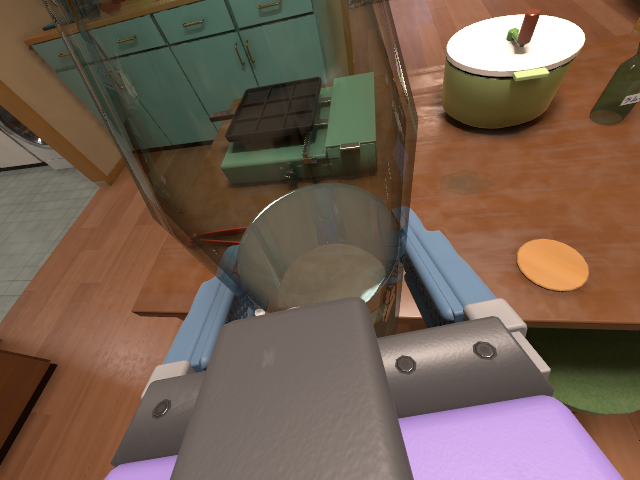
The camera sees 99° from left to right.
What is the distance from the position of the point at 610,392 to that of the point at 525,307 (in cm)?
35.3

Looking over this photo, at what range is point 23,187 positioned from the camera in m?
2.402

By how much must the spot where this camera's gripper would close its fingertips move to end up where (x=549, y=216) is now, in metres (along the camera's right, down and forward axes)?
(0.385, -0.043, 0.304)

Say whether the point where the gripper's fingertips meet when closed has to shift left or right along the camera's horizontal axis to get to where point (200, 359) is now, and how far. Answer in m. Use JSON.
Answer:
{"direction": "left", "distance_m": 0.041}

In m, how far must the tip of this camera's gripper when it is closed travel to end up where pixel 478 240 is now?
0.406

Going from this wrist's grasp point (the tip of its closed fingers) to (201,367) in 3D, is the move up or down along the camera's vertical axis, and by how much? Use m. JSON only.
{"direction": "down", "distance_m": 0.039}

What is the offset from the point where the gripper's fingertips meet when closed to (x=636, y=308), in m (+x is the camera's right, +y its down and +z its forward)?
(0.418, 0.087, 0.205)

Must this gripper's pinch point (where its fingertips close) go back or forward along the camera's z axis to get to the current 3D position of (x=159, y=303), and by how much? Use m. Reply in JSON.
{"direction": "forward", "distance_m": 0.368}

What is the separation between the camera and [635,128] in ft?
1.731

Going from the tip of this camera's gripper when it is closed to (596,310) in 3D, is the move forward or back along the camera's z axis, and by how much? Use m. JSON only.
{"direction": "forward", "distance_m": 0.213}

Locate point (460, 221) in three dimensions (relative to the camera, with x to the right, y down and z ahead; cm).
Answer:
(25.1, -3.3, 49.2)

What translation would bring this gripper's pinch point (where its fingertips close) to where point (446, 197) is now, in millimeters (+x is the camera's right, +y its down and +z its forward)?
(242, -85, 369)

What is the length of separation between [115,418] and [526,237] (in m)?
1.548

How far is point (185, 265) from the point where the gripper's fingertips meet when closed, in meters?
0.495

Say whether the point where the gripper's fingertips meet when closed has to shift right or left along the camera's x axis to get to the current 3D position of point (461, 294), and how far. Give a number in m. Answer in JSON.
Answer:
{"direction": "right", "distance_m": 0.045}

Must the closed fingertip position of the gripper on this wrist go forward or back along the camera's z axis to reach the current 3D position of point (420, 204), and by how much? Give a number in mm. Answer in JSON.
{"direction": "forward", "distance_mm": 373}

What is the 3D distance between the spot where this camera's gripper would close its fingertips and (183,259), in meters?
0.508

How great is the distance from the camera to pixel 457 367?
60 millimetres

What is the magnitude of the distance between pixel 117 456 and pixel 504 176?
63.6 centimetres

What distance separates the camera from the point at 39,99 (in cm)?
169.8
